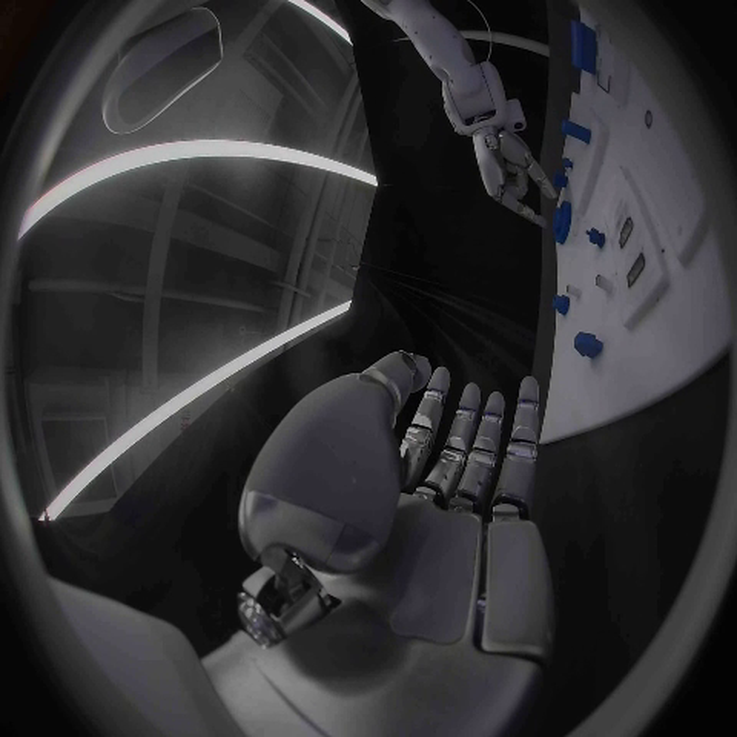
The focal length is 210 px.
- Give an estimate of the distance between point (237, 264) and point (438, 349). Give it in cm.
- Just about 211.4 cm.
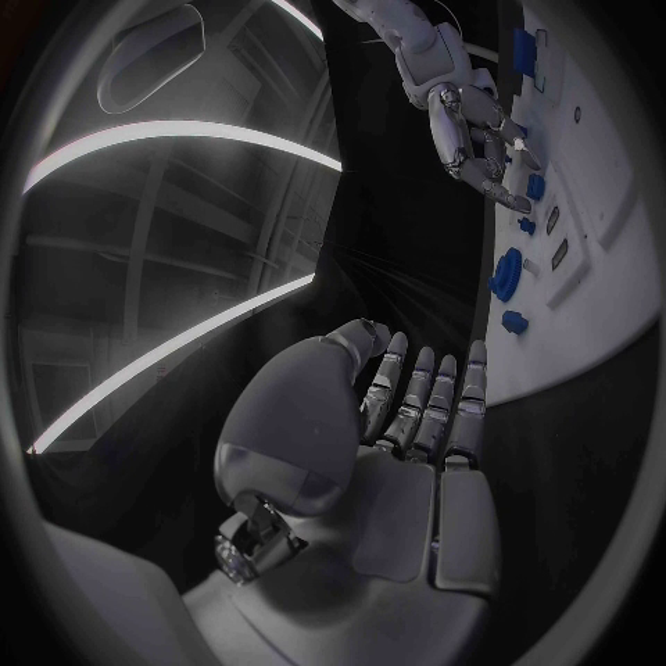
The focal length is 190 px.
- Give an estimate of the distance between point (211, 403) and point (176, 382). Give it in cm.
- Just about 19.6 cm.
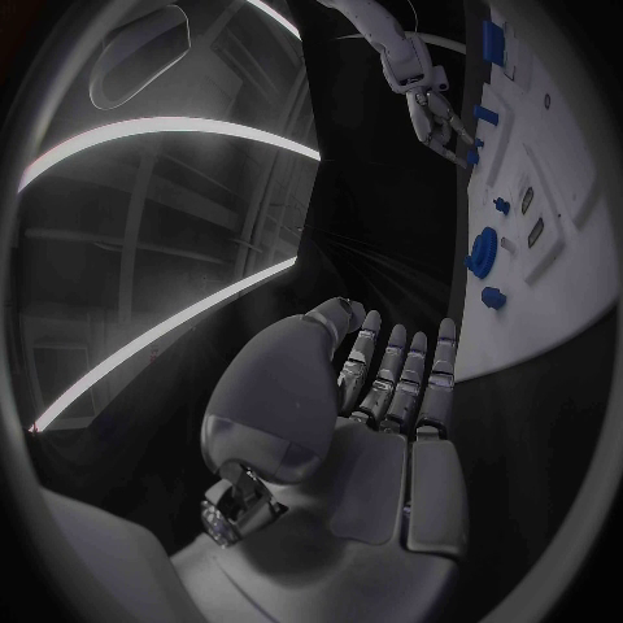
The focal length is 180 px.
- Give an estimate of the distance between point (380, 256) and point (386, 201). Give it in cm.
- Just about 35.5 cm.
